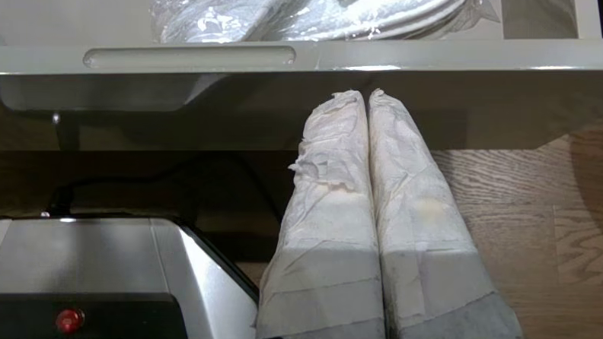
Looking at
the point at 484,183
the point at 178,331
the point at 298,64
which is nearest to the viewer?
the point at 298,64

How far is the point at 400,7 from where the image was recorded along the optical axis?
442 millimetres

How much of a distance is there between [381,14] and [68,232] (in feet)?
1.510

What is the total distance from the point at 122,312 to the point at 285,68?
17.70 inches

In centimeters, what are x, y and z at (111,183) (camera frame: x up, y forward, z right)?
(-2.4, 89.2, -34.0)

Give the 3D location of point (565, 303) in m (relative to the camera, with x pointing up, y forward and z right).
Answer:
(-0.217, 0.779, 0.427)

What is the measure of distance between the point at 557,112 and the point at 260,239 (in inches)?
23.67

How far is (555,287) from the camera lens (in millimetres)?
784

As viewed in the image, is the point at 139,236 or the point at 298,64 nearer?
the point at 298,64

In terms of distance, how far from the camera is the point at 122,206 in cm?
89.2

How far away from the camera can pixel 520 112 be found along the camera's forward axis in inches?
12.94

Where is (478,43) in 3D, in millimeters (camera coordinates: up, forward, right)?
(70, 263, 99)

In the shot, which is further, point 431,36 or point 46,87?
point 431,36

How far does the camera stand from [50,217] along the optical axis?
632 millimetres

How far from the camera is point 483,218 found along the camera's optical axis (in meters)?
0.811

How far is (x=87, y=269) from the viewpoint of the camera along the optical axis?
611mm

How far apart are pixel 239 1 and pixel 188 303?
366 millimetres

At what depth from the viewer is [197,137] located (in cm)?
40.9

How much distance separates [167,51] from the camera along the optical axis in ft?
0.924

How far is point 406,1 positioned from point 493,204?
0.488m

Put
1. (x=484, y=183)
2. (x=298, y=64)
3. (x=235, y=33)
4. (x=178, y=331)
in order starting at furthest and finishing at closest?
(x=484, y=183), (x=178, y=331), (x=235, y=33), (x=298, y=64)

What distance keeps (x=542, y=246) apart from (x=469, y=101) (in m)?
0.592

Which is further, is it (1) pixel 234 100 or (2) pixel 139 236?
(2) pixel 139 236
